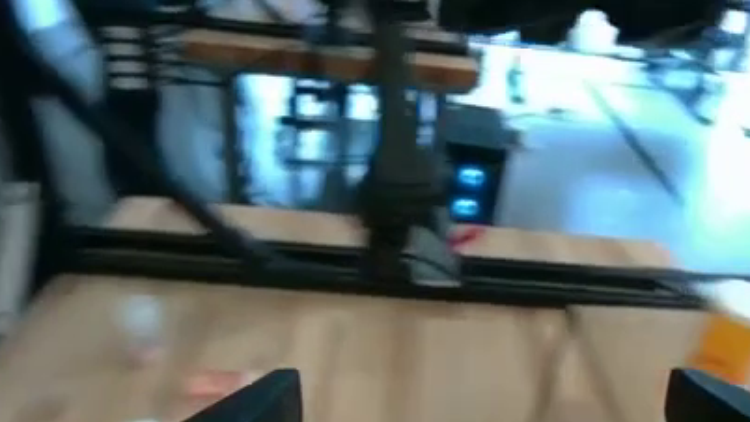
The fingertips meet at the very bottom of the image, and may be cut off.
**Is the white cap at 741,301 left or right of the gripper, and by how much?
[A] 17.5 centimetres to the left
[B] 17.5 centimetres to the right**
B

**How far back from the lens is the white cap at 741,301?
[A] 9.6 centimetres
[B] 37.5 centimetres
[C] 19.0 centimetres**
B

